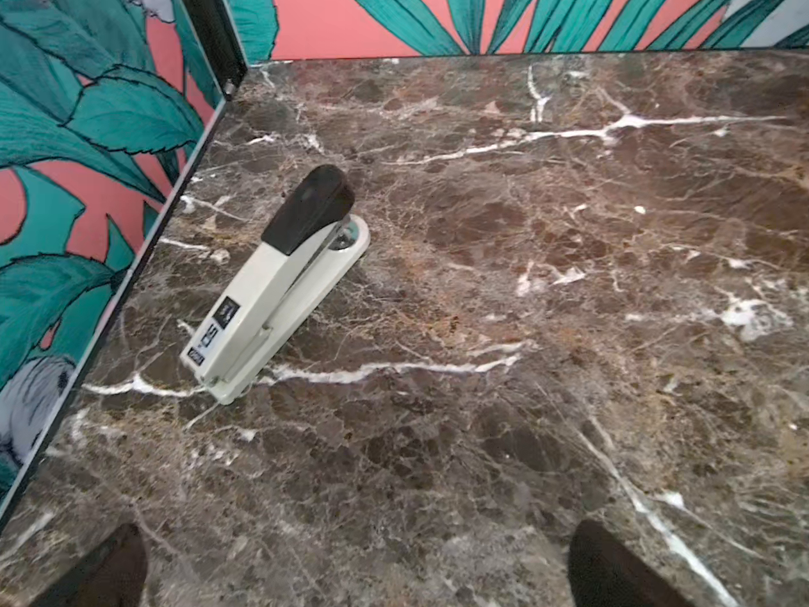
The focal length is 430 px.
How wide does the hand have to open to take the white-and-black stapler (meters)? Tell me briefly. Around 0.053 meters across.
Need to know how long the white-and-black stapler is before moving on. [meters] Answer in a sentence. It's 0.140 meters long.
